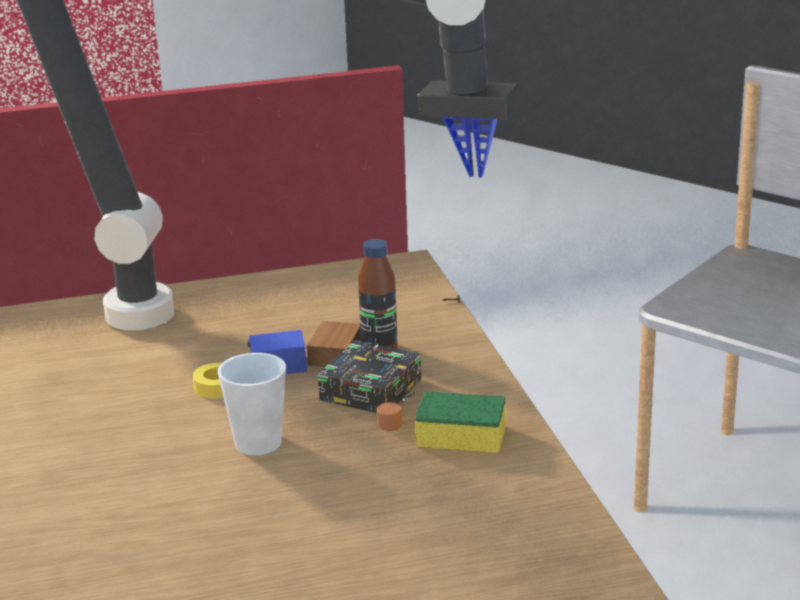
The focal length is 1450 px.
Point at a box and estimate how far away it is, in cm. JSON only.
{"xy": [369, 376], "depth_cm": 173.6}
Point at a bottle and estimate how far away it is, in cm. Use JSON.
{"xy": [377, 296], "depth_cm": 181.8}
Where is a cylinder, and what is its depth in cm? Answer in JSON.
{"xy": [389, 416], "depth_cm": 168.4}
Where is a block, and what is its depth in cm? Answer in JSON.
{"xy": [282, 348], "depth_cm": 180.9}
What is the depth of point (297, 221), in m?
2.27
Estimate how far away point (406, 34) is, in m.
5.18
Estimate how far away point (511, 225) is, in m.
4.38
